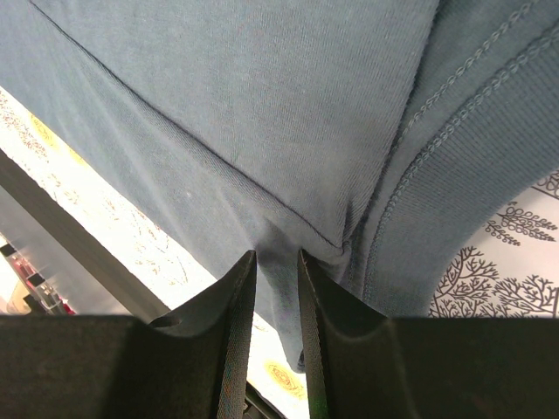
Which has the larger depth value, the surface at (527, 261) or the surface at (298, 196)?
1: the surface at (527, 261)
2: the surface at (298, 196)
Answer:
2
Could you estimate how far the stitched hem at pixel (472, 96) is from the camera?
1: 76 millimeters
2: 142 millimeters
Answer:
1
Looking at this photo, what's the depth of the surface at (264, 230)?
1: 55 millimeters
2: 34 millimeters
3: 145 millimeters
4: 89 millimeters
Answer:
3
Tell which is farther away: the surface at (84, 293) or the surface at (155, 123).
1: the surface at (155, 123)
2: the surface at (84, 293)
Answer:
2
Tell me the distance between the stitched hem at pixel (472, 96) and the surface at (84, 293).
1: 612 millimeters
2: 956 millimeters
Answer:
1
